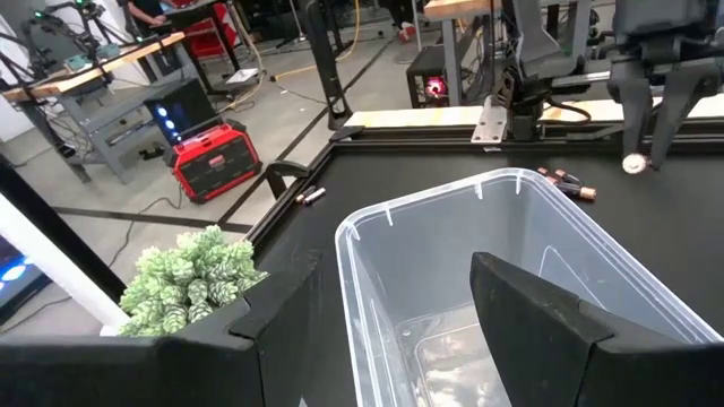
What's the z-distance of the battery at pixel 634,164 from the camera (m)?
approx. 0.32 m

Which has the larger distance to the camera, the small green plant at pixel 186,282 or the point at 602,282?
the small green plant at pixel 186,282

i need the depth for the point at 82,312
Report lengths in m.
approx. 1.87 m

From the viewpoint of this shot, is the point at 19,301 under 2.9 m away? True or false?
true

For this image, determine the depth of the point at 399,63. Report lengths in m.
approx. 3.73 m

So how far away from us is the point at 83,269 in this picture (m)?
approx. 1.46 m

